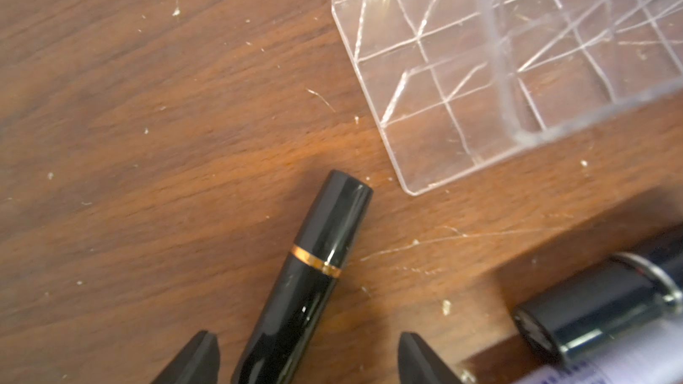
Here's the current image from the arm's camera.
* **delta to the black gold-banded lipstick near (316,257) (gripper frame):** 0 centimeters to the right, 2 centimeters up, 2 centimeters forward
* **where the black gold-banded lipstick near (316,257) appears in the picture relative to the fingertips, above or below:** above
